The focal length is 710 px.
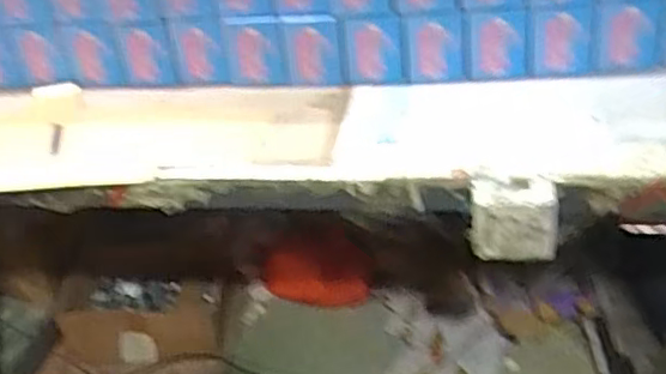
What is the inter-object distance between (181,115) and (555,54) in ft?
1.87

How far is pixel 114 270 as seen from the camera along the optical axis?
1736mm

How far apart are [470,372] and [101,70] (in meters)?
0.95

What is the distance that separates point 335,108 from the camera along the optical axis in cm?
104.3

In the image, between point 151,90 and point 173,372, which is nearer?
point 151,90

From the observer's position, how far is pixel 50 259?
1.70 meters

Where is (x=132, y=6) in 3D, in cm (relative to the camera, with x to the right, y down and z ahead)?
(-31.4, -28.2, 111.5)

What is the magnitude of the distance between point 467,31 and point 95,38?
59.2 cm

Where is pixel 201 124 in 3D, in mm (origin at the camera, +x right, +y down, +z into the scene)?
(-192, -92, 1046)

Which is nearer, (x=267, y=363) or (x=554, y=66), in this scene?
(x=554, y=66)

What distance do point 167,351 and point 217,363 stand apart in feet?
0.39

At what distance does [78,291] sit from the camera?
1755 millimetres

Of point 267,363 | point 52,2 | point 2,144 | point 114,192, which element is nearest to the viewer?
point 114,192

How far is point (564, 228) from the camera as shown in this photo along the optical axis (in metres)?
0.86

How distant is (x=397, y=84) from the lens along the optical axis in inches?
43.35

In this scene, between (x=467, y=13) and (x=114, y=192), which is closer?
(x=114, y=192)

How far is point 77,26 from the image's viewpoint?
1.15 meters

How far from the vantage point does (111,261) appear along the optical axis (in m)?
1.72

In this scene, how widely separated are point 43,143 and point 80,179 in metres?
0.15

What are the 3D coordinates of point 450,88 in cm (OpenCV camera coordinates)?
(17.7, -14.8, 106.7)

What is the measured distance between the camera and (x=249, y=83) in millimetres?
1148

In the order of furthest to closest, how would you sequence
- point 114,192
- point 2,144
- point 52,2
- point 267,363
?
point 267,363, point 52,2, point 2,144, point 114,192

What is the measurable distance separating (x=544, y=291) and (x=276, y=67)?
2.665 ft
